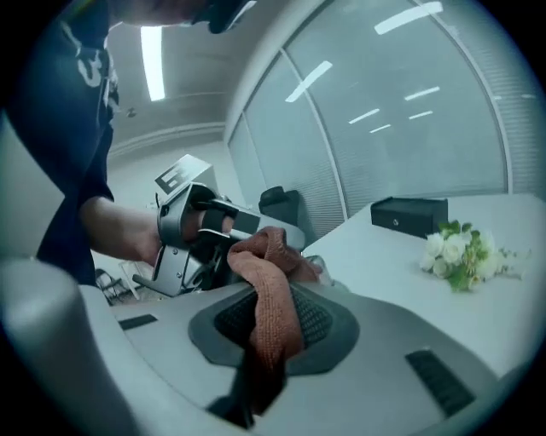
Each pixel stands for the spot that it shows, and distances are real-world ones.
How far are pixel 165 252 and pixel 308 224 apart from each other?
1.361 metres

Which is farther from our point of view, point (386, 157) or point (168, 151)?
point (168, 151)

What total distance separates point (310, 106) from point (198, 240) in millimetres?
1212

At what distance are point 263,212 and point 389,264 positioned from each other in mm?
1312

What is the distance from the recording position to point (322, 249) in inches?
16.03

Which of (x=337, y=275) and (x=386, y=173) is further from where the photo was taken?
(x=386, y=173)

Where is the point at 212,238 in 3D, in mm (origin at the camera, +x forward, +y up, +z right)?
(121, -22, -64)

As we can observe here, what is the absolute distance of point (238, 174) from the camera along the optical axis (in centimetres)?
253.6

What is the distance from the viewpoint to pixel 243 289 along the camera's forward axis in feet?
0.266

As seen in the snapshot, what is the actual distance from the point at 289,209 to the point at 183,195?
1.208 m

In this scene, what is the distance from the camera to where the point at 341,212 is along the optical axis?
3.266 ft

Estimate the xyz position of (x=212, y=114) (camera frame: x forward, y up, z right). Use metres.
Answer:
(2.294, 2.302, -1.440)

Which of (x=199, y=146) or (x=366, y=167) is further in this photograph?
(x=199, y=146)

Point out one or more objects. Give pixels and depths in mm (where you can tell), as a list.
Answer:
- brown cloth (266, 260): 97 mm
- black box (409, 215)

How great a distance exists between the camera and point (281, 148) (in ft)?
4.317

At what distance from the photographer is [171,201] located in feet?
0.337

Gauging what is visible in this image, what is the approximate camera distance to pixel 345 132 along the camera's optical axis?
0.741 m

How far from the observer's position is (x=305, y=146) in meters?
1.061
